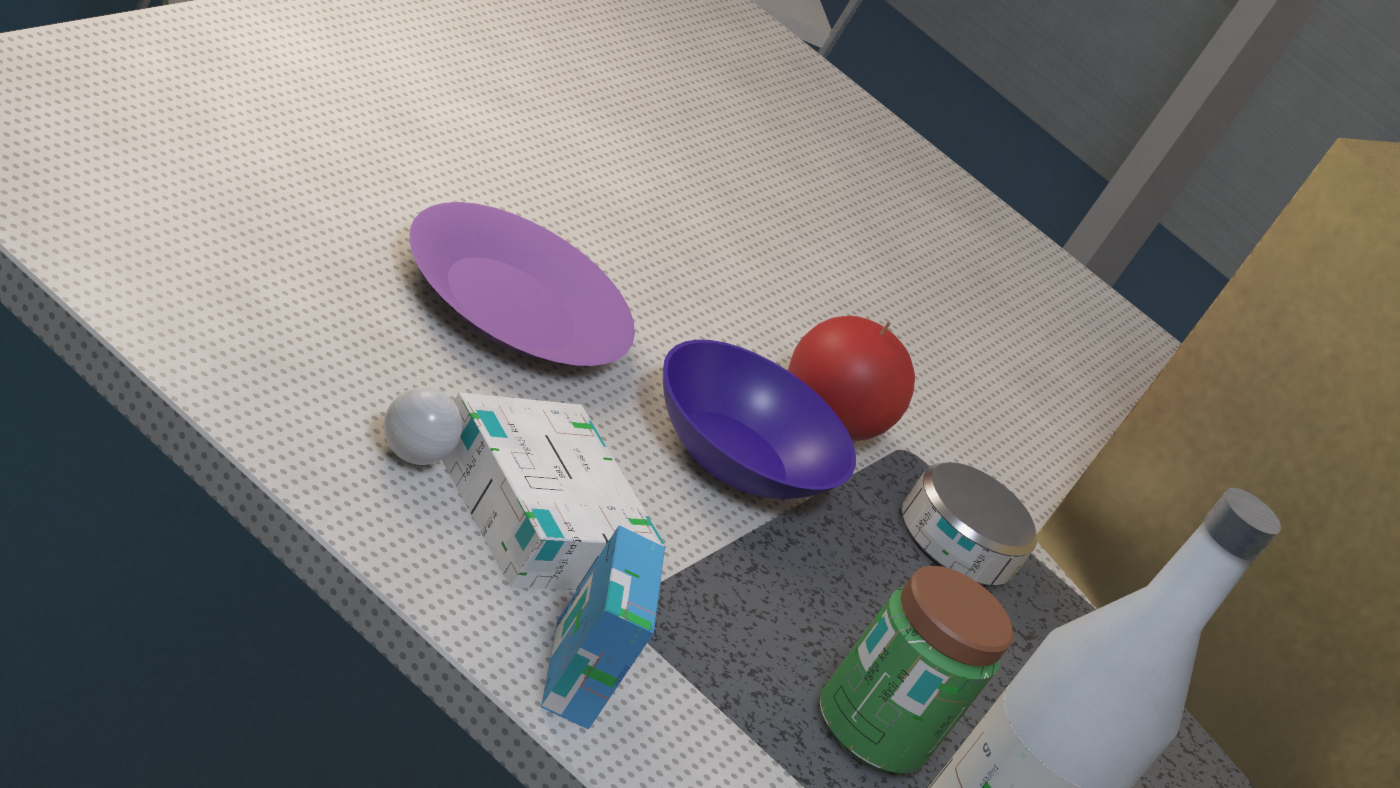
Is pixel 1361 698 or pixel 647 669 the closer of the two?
pixel 647 669

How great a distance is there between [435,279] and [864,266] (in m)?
0.450

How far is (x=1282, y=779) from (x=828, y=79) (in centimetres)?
79.5

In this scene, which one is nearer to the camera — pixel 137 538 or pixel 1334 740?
pixel 1334 740

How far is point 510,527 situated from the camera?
4.461ft

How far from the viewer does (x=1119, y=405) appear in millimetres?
1921

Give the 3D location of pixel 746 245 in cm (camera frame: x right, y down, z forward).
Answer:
(3.3, -10.6, 181.4)

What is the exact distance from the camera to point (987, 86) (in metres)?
4.565

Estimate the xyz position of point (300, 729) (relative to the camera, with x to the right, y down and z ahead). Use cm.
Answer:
(-36.9, 31.0, 234.8)

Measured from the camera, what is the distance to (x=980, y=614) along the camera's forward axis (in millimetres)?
1371

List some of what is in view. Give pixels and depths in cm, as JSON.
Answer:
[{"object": "ball", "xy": [422, 425], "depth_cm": 137.2}, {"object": "jar", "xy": [916, 670], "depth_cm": 135.4}]

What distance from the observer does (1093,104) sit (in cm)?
448.2

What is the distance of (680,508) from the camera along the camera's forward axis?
1501mm

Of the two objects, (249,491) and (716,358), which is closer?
(249,491)

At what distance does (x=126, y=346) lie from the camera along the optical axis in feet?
4.434

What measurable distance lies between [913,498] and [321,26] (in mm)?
526

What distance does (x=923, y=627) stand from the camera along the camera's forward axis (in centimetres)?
134.9

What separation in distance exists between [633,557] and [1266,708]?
1.593 ft
